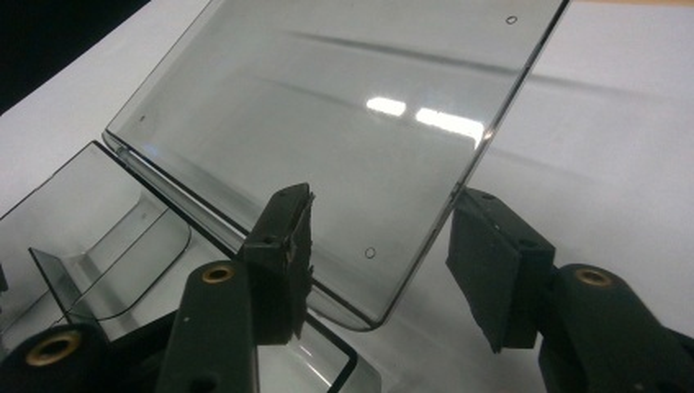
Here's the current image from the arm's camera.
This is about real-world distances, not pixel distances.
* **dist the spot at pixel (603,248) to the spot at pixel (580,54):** 10.7 cm.
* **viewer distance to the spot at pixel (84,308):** 17.5 cm.
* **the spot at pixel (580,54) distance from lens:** 17.7 cm.
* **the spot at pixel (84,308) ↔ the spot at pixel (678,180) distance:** 26.2 cm.
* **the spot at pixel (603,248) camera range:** 12.3 cm.
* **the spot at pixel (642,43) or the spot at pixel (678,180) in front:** The spot at pixel (678,180).
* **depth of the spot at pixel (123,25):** 41.3 cm.
